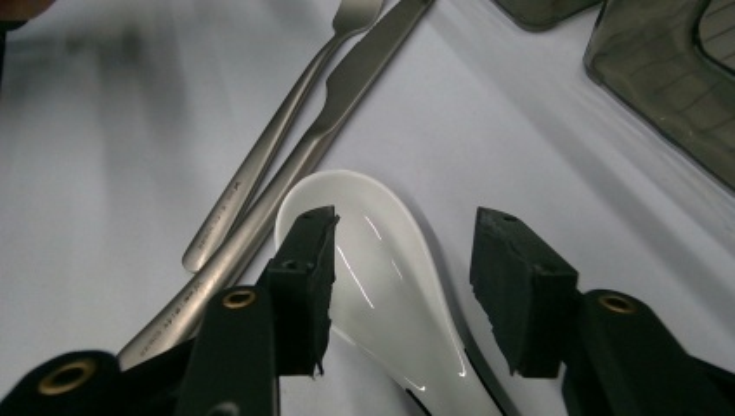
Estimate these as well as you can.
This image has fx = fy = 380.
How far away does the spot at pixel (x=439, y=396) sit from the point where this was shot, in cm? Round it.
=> 10 cm
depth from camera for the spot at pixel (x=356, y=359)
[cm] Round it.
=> 11 cm
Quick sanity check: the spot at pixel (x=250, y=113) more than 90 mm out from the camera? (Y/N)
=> Y
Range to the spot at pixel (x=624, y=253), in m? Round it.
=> 0.11 m
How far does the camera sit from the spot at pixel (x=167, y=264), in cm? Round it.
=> 15 cm
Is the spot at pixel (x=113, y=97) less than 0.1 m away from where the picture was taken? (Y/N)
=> N
